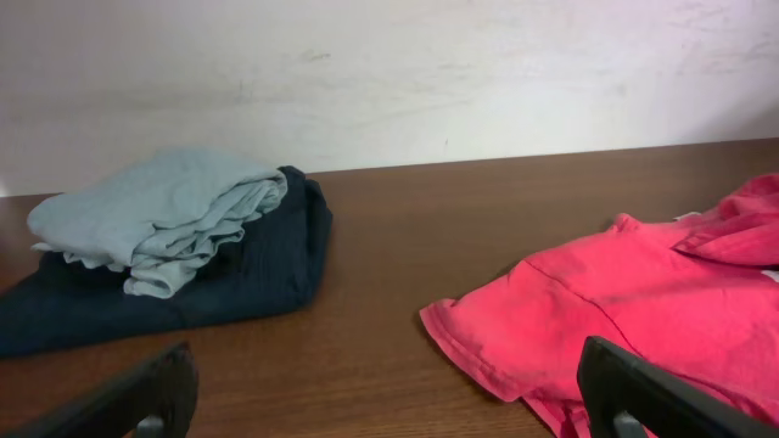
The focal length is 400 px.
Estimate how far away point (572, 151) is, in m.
0.639
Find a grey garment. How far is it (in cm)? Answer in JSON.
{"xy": [150, 220], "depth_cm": 32.3}
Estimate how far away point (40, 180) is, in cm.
58.9
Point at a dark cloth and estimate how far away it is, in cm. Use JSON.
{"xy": [68, 309], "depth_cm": 31.2}
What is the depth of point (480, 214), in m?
0.484
